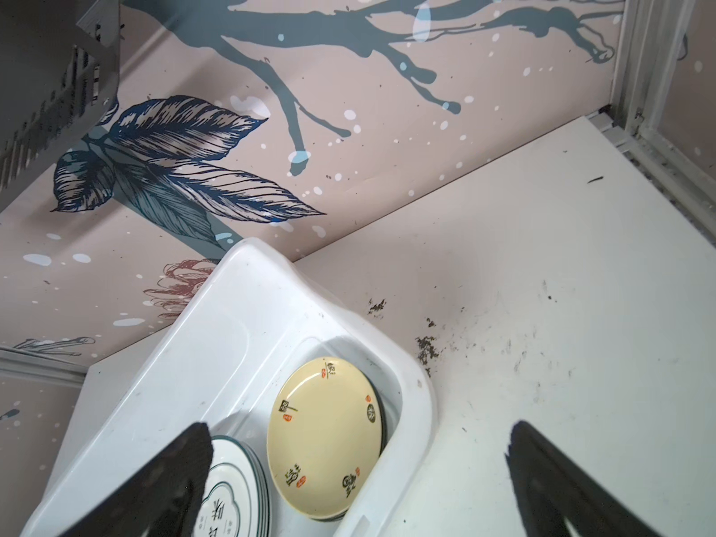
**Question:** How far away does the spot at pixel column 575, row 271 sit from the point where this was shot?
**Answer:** The depth is 31.6cm.

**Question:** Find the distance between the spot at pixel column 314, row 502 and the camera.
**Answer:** Roughly 32.9cm from the viewpoint.

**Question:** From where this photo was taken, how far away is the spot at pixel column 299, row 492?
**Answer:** Estimated at 34.2cm.

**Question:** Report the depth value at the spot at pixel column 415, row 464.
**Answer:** It's roughly 18.3cm from the lens.

